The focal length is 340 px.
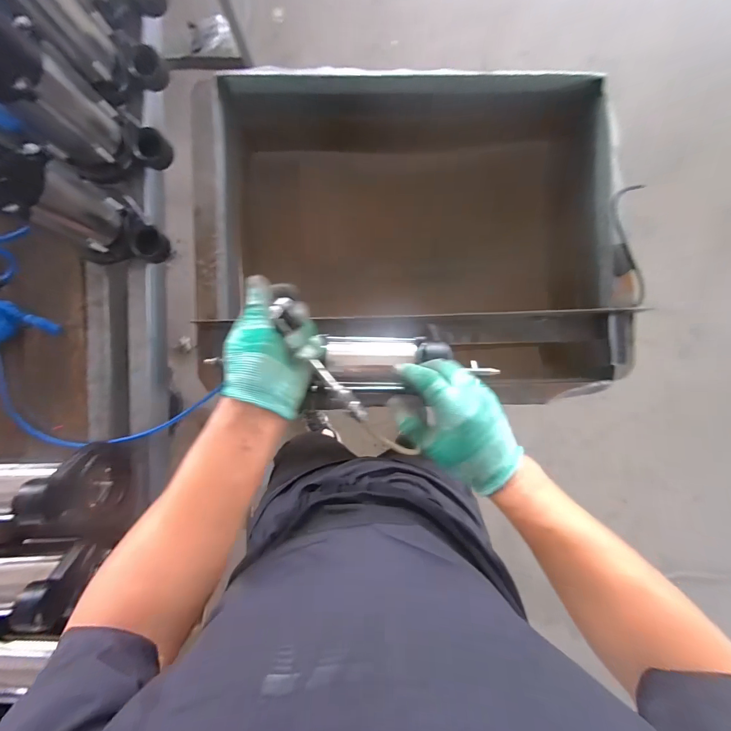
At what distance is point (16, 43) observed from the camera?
0.38 meters

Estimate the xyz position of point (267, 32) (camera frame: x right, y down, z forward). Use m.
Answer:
(-0.357, -1.212, 1.234)

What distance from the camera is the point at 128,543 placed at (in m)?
0.31

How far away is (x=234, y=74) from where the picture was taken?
0.58m

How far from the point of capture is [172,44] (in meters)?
1.26

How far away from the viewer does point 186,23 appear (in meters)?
1.25

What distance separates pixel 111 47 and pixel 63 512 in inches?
27.85

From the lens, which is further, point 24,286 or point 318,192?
point 318,192

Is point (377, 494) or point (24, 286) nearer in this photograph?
point (377, 494)

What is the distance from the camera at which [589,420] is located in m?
1.38

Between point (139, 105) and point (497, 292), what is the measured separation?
76.8cm

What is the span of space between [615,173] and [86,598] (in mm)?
919

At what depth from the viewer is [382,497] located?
0.39 meters

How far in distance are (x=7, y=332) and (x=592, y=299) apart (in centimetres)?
101.4

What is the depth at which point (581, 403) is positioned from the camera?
4.512 feet

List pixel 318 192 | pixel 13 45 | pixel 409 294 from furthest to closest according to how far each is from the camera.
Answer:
pixel 409 294 > pixel 318 192 > pixel 13 45

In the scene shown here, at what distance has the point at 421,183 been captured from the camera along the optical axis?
77.8 cm

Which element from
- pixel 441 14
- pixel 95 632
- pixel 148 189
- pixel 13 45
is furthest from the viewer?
pixel 441 14

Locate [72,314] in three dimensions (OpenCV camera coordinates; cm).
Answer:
(-50.0, -8.7, 57.8)

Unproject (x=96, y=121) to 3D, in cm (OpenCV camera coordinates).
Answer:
(-40.1, -36.3, 50.5)

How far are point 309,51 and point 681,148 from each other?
162.7 cm

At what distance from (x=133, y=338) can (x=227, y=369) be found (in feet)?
1.20

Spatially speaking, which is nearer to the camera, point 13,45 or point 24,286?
point 13,45
